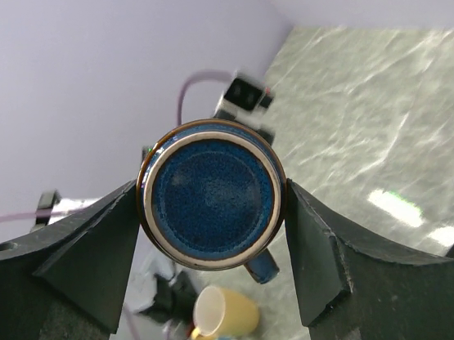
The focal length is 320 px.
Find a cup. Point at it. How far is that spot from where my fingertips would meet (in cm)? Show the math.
Where the fingertips would meet: at (212, 186), depth ≈ 14.9 cm
Cup: at (226, 312), depth ≈ 54.3 cm
Forward = object depth − fingertip depth = 54.3 − 14.9 = 39.4 cm
Right of the fingertips ≈ 1.0 cm
Down from the fingertips ≈ 26.3 cm
Distance = √(forward² + right² + down²) = √(39.4² + 1.0² + 26.3²) = 47.4 cm
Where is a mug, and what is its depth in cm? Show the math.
Location: (211, 183)
Opposite edges: (203, 268), (218, 119)
Apparent size = √((218 − 203)² + (268 − 119)²) = 150 px
Actual size ≈ 6.0 cm
Distance from the camera = focal length × actual size ÷ apparent size = 320 × 6.0 ÷ 150 = 12.8 cm
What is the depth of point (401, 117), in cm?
55.7
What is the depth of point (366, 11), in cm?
66.6
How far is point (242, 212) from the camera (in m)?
0.127
